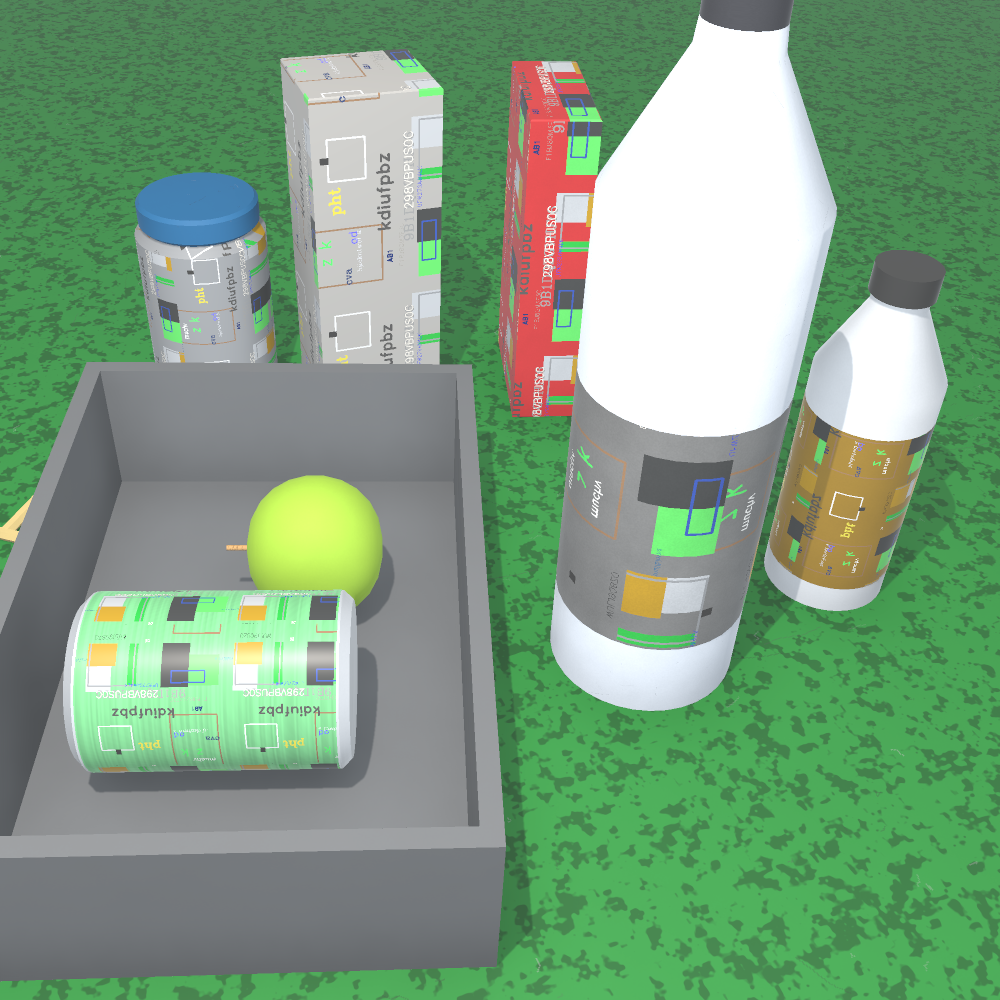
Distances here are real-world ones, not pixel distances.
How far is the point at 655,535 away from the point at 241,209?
0.305 m

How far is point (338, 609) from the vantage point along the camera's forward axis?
47.8 centimetres

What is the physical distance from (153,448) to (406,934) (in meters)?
0.322

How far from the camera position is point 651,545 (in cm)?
48.4

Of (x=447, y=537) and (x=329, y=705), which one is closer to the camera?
(x=329, y=705)

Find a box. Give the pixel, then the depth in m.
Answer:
(546, 233), 0.648 m

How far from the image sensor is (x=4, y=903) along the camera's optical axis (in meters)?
0.400

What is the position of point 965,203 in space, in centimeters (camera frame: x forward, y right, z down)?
(100.1, 39.3, -25.0)

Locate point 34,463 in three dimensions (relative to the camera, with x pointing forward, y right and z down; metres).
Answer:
(0.668, -0.262, -0.021)

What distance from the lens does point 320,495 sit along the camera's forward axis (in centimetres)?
54.3

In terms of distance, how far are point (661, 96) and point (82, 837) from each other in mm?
317

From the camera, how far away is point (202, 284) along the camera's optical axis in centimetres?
64.0

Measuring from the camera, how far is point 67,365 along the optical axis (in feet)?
2.452

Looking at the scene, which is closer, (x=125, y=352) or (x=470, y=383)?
(x=470, y=383)

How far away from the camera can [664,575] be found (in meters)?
0.492

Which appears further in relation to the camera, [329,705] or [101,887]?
[329,705]

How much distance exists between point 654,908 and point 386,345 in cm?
35.4

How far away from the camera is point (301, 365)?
621mm
